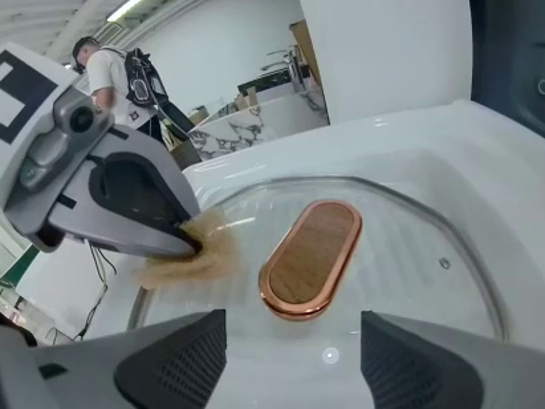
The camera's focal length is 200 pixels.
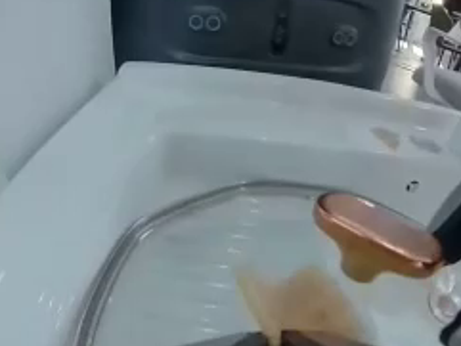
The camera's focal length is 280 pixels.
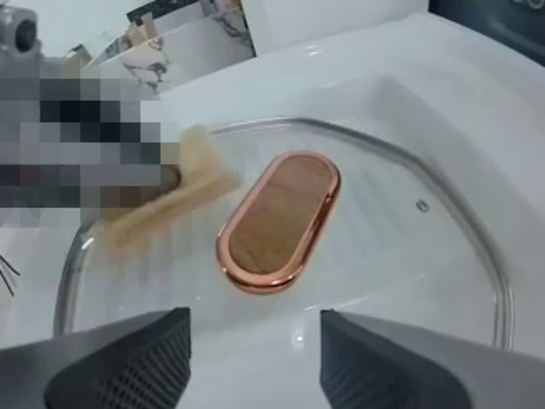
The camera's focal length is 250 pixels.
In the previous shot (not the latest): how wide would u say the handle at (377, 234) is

43 millimetres.

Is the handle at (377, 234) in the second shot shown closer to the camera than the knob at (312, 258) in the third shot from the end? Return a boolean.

False

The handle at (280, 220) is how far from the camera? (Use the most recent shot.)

103 millimetres.

